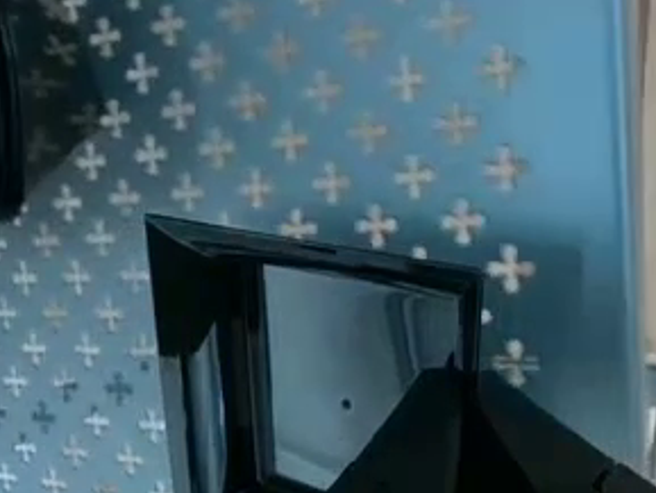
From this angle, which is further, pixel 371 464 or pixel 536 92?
pixel 536 92

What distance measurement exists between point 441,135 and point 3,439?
0.425ft

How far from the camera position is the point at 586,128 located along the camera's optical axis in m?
0.11

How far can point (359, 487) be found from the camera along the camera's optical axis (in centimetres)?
6.9

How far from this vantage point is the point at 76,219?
0.535 feet

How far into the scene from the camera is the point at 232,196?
0.14 meters

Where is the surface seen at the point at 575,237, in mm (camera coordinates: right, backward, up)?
(39, -114, 1)

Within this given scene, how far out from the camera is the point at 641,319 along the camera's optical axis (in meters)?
0.12

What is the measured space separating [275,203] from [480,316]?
44 mm

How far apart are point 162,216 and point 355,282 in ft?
0.14

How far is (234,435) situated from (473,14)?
9.0 cm

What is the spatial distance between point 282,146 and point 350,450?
58 mm

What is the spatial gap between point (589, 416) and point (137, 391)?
0.309 ft

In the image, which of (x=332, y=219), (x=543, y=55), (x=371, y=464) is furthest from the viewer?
(x=332, y=219)

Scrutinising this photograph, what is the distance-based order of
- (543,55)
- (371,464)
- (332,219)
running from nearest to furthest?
(371,464)
(543,55)
(332,219)

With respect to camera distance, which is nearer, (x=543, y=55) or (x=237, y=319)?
(x=543, y=55)

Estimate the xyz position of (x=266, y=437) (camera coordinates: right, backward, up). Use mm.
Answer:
(-12, -146, -38)

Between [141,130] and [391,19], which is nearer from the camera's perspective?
[391,19]

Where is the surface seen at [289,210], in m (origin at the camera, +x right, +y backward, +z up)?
(-0.007, -0.139, 0.007)

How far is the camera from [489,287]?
0.12m

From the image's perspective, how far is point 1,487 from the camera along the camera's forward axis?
0.18 m

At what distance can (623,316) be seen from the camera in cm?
11.2

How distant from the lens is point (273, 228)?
140mm
